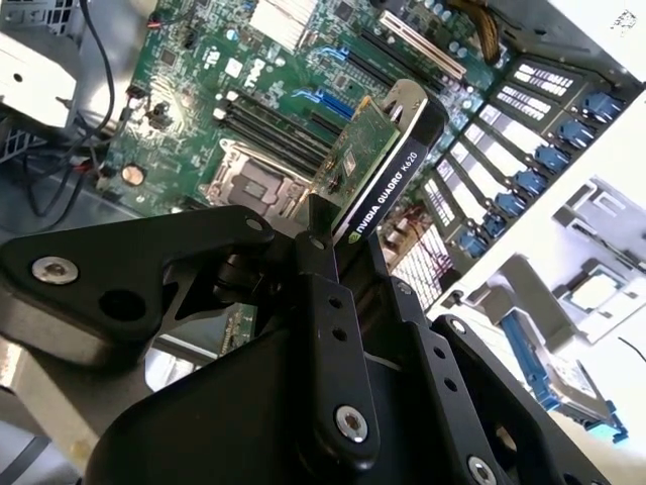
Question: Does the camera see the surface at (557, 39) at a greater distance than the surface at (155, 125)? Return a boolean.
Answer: false

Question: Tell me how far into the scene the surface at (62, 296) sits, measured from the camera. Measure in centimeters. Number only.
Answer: 6.4

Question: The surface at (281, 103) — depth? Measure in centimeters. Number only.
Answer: 36.8

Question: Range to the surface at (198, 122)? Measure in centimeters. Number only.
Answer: 37.8

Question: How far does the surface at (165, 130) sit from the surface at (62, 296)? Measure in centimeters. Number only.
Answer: 35.5

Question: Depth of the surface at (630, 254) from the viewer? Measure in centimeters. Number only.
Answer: 46.7

